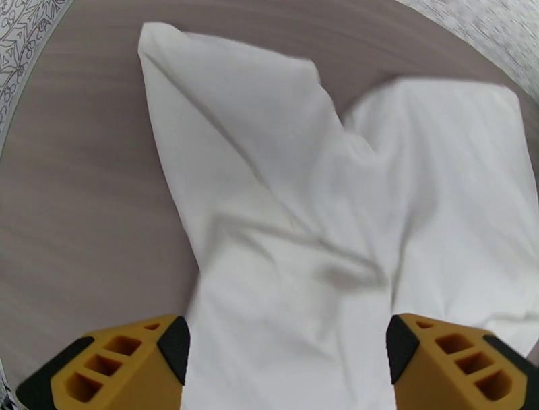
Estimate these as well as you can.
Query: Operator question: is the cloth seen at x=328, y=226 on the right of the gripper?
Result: yes
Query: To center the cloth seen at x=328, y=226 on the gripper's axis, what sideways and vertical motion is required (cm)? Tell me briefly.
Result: Move 4.1 centimetres to the right and 4.4 centimetres down.
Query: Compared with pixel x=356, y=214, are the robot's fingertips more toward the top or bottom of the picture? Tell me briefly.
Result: The robot's fingertips are closer to the bottom edge than pixel x=356, y=214.
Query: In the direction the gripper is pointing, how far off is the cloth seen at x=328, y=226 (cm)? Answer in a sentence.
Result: The approach depth from the fingertips to the cloth seen at x=328, y=226 is about 14.2 centimetres.
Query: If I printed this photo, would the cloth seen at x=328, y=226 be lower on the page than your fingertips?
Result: No.
